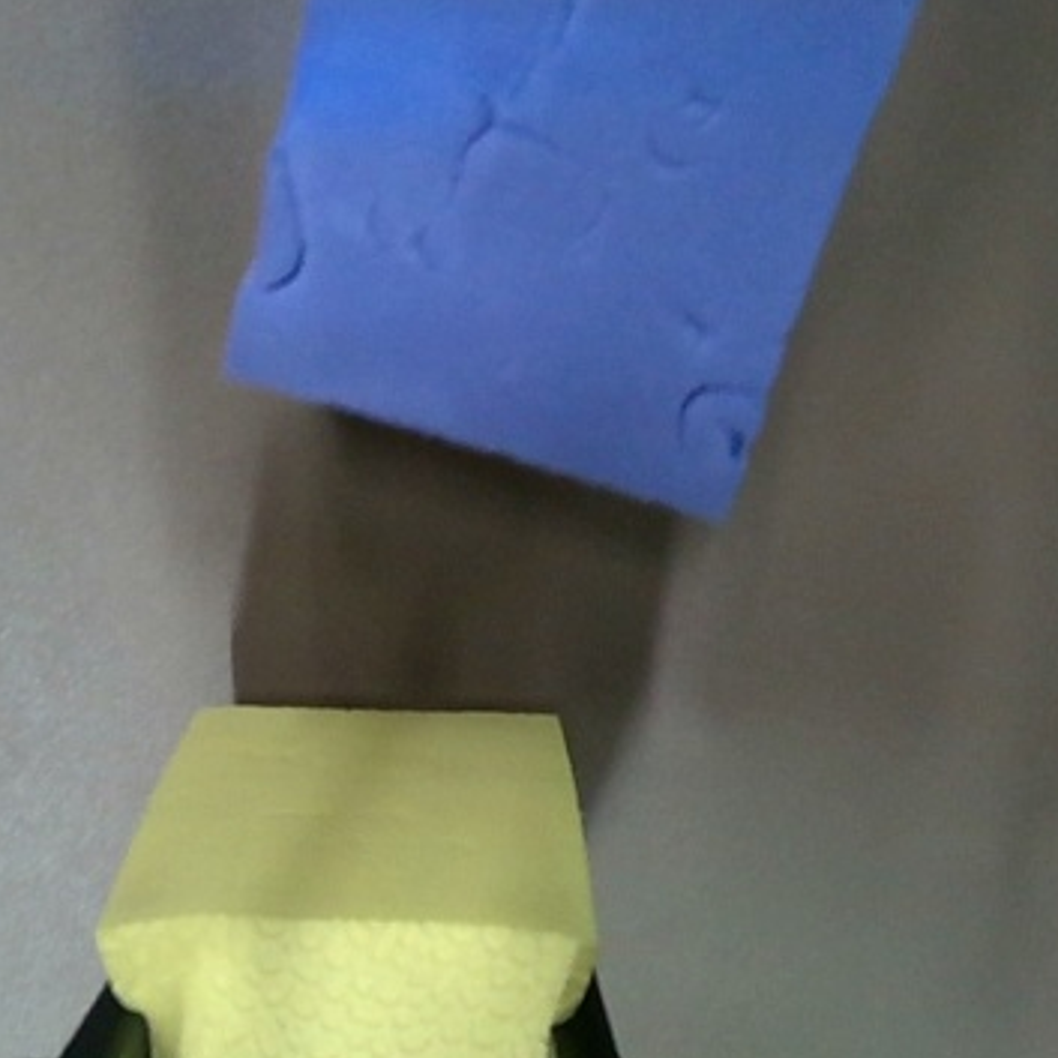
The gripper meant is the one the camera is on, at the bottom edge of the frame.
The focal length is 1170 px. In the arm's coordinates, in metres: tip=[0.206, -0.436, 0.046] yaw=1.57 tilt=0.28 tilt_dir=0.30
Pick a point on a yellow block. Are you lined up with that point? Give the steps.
Yellow block: at (349, 939)
Going straight down, the gripper lands at: (356, 1048)
Error right in the picture: about 0.000 m
Error up in the picture: about 0.033 m
Picture right, in the arm's axes = (cos(yaw), sin(yaw)) = (cos(1.57), sin(1.57)) = (0.001, 1.000)
Picture up, in the arm's axes = (-sin(yaw), cos(yaw)) = (-1.000, 0.001)
Move = error right * picture right + error up * picture up = 0.000 * (0.001, 1.000) + 0.033 * (-1.000, 0.001) = (-0.033, 0.000) m
Goal = tip + move = (0.206, -0.436) + (-0.033, 0.000) = (0.173, -0.436) m
Distance to move = sqrt((-0.033)^2 + 0.000^2) = 0.033 m
Lined up (within 0.02 m)? 0.033 >= 0.02, so no
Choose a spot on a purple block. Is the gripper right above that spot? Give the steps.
Purple block: at (582, 103)
Going straight down, the gripper lands at: (356, 1048)
Error right in the picture: about 0.029 m
Error up in the picture: about 0.122 m
Picture right, in the arm's axes = (cos(yaw), sin(yaw)) = (cos(1.57), sin(1.57)) = (0.001, 1.000)
Picture up, in the arm's axes = (-sin(yaw), cos(yaw)) = (-1.000, 0.001)
Move = error right * picture right + error up * picture up = 0.029 * (0.001, 1.000) + 0.122 * (-1.000, 0.001) = (-0.122, 0.029) m
Goal = tip + move = (0.206, -0.436) + (-0.122, 0.029) = (0.084, -0.407) m
Distance to move = sqrt((-0.122)^2 + 0.029^2) = 0.125 m
Lined up (within 0.02 m)? 0.125 >= 0.02, so no
